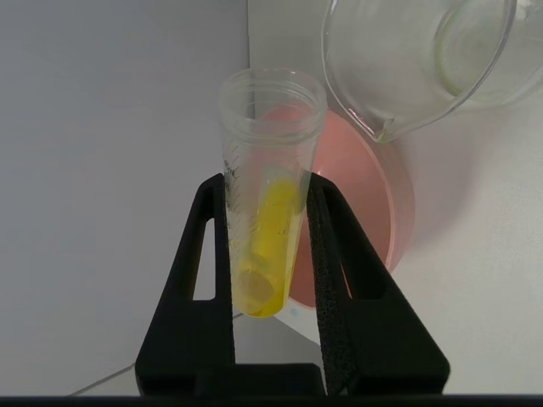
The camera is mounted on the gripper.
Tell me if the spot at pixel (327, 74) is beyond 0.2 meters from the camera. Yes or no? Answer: yes
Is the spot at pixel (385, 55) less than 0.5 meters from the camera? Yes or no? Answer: yes
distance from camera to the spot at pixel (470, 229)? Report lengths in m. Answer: 0.261 meters
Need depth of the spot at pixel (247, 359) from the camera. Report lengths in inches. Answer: 18.3 inches
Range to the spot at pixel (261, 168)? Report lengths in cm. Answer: 10.8 centimeters
